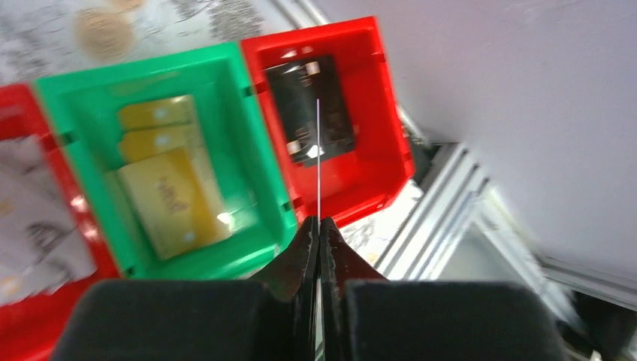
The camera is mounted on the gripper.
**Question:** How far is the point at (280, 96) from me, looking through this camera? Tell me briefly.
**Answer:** 29.9 centimetres, roughly.

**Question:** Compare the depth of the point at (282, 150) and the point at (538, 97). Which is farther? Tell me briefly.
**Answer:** The point at (538, 97) is further.

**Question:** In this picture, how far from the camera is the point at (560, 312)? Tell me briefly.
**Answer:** Looks like 56.1 centimetres.

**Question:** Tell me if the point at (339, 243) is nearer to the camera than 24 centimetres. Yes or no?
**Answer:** Yes.

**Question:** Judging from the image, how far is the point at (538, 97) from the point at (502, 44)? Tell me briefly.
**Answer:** Roughly 6.2 centimetres in a straight line.

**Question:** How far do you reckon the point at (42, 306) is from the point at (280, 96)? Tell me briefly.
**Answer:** About 25.0 centimetres apart.

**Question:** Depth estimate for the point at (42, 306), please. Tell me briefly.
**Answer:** 24.0 centimetres from the camera.

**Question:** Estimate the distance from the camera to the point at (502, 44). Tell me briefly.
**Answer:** 27.4 centimetres.

